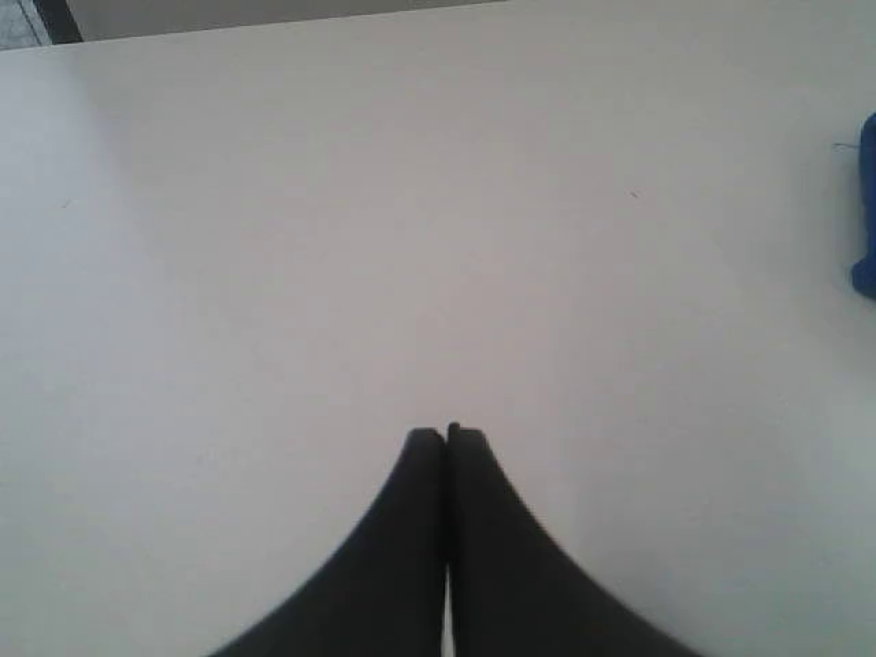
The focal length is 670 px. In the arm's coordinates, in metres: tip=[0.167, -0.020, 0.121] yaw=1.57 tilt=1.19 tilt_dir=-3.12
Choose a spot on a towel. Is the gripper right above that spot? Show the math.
Towel: pixel (865, 205)
Spot straight below the gripper: below the picture
Error right in the picture ~ 0.218 m
Error up in the picture ~ 0.231 m
Picture right, in the arm's axes = (cos(yaw), sin(yaw)) = (cos(1.57), sin(1.57)) = (0.001, 1.000)
Picture up, in the arm's axes = (-sin(yaw), cos(yaw)) = (-1.000, 0.001)
Move = error right * picture right + error up * picture up = 0.218 * (0.001, 1.000) + 0.231 * (-1.000, 0.001) = (-0.231, 0.218) m
Target = tip + move = (0.167, -0.020) + (-0.231, 0.218) = (-0.064, 0.198) m
Length of the move = sqrt((-0.231)**2 + 0.218**2) = 0.318 m
Lined up (within 0.02 m)? 0.318 >= 0.02, so no
